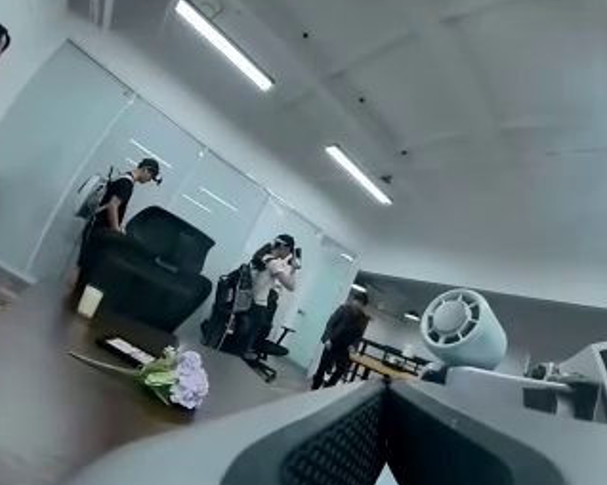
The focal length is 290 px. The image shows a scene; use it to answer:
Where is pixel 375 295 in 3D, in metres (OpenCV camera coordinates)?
(1.448, 1.098, 5.760)

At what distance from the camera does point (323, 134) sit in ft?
14.48

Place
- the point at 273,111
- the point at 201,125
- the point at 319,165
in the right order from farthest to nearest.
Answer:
the point at 319,165, the point at 273,111, the point at 201,125

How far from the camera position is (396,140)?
12.931ft

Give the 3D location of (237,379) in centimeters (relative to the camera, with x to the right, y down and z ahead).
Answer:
(-23.5, 45.3, 94.0)

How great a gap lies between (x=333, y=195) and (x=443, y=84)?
2659 millimetres

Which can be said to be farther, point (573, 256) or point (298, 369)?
point (298, 369)

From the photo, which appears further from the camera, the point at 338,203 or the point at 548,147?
the point at 338,203

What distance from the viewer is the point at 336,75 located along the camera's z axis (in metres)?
3.35

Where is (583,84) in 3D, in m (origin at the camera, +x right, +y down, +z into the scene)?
(2.505, -1.554, 1.670)

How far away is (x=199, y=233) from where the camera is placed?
3.622ft

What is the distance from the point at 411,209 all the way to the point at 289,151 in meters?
2.54

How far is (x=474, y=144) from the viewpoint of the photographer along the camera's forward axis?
3.19 metres

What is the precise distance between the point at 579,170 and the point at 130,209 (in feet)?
17.83

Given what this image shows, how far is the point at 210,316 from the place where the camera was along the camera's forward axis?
3.49 m

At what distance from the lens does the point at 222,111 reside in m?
3.81

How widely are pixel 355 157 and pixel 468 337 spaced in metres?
4.66

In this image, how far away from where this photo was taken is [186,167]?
3600mm

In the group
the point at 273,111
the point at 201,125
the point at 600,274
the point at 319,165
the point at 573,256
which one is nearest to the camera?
the point at 600,274

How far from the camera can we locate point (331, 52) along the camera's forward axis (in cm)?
309.2

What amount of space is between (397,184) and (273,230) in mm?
2282

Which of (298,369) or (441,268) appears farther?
(298,369)

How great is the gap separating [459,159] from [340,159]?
5.764 feet
